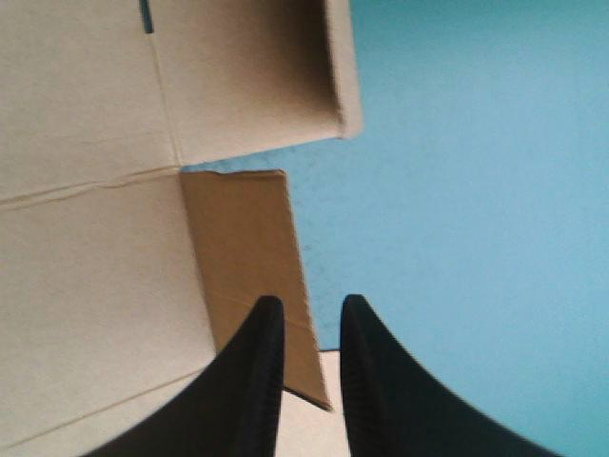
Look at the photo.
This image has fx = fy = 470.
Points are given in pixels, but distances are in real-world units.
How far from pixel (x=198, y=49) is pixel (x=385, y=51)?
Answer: 11.1 centimeters.
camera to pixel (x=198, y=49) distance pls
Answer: 21.9 centimeters.
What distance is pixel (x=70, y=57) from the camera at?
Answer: 19.4 centimeters.
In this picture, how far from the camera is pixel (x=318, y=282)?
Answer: 26.4 centimeters.
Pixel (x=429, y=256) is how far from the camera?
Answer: 30.3 centimeters.
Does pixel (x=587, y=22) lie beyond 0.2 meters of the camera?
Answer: Yes.
